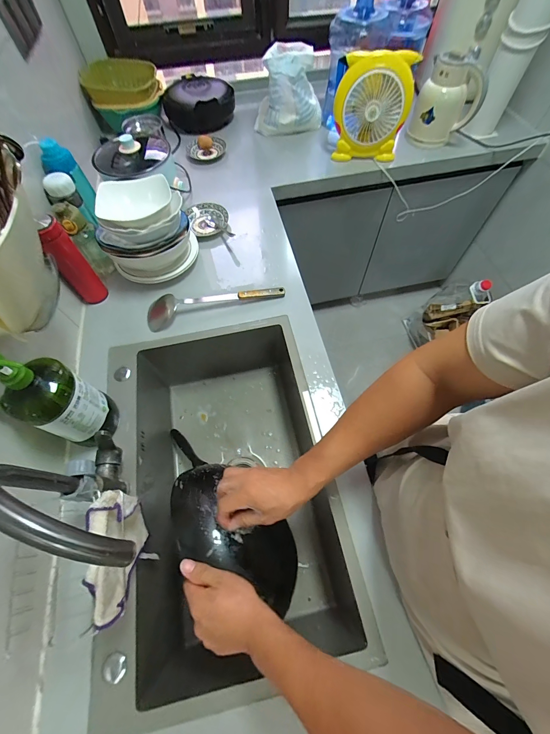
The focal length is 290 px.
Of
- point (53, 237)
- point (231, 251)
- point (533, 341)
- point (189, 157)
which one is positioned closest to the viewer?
point (533, 341)

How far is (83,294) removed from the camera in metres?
0.78

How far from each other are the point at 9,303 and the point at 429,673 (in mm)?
810

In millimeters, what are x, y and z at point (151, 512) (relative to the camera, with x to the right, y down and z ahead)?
(-268, 313, 634)

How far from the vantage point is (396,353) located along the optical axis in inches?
66.61

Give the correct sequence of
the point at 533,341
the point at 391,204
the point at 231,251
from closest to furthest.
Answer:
the point at 533,341
the point at 231,251
the point at 391,204

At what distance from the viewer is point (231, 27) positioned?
1378 millimetres

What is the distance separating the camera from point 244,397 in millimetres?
873

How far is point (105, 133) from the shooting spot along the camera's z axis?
1233 millimetres

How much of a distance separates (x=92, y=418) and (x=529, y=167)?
177.6 centimetres

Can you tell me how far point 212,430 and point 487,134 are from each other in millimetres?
1620

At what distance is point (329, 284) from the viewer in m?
1.79

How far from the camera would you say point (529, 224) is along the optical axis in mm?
1357

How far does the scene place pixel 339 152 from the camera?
3.506 feet

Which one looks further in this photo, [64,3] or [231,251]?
[64,3]

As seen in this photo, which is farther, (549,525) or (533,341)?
(533,341)

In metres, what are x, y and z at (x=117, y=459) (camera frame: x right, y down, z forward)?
(-0.296, 0.175, 0.553)

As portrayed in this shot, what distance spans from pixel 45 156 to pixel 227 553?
1.00 metres

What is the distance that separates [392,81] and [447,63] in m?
0.27

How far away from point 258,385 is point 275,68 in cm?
113.3

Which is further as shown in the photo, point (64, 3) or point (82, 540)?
point (64, 3)

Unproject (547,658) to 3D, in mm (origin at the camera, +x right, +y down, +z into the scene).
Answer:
(187, 200, 202)

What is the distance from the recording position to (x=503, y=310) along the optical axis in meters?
0.29
